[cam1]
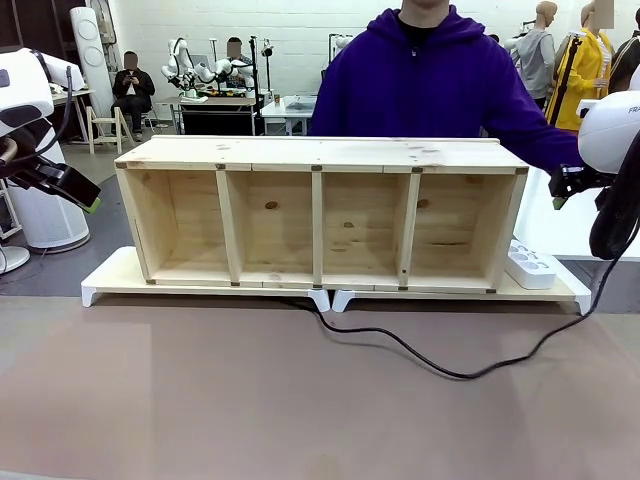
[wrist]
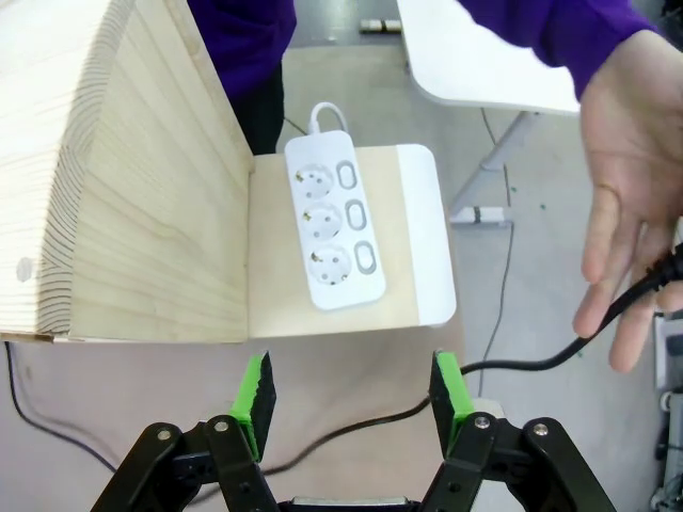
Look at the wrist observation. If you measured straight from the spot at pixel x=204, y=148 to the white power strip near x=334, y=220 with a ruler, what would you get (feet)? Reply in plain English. They're about 0.5 feet apart.
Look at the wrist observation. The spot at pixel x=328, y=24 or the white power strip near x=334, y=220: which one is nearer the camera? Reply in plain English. It looks like the white power strip near x=334, y=220 is nearer.
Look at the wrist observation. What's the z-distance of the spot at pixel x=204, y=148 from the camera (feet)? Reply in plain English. Depth: 0.8 feet.
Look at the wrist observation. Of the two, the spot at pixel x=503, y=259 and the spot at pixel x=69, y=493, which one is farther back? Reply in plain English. the spot at pixel x=503, y=259
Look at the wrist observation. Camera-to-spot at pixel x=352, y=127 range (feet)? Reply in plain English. Approximately 4.9 feet.
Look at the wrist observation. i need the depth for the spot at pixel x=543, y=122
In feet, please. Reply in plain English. The spot at pixel x=543, y=122 sits about 5.0 feet away.
